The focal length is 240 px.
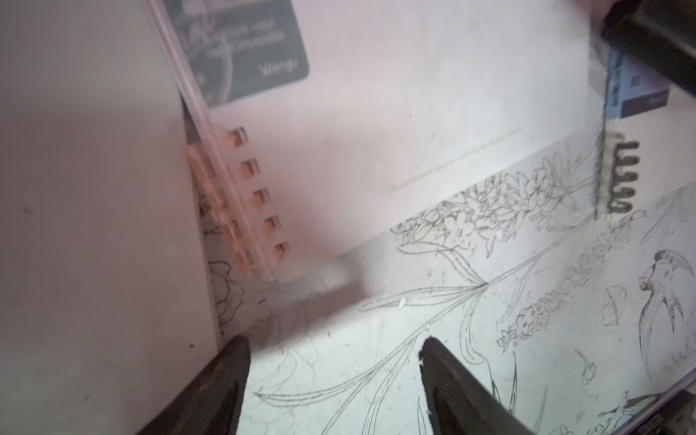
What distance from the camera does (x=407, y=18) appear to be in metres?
0.089

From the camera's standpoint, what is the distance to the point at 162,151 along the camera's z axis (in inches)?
2.91

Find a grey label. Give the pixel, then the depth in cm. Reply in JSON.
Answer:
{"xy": [248, 49], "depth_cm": 7.5}

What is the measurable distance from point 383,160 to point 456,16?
61mm

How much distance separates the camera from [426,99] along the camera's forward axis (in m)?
0.098

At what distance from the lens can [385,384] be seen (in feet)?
0.407

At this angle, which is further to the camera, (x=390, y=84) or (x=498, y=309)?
(x=498, y=309)

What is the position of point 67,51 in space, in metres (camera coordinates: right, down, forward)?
(-0.070, -0.039, 0.063)

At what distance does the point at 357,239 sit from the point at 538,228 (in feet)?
0.396

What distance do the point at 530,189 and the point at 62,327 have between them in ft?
0.675

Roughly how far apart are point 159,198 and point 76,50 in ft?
0.130

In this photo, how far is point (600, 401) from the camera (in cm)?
22.2

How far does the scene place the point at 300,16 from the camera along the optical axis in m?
0.077

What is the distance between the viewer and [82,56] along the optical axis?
0.064m

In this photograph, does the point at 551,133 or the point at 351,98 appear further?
the point at 551,133

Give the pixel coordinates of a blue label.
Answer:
[636, 94]

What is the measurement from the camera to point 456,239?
0.123 metres

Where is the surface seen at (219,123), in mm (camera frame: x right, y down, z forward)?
(-37, -27, 77)

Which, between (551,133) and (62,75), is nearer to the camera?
(62,75)
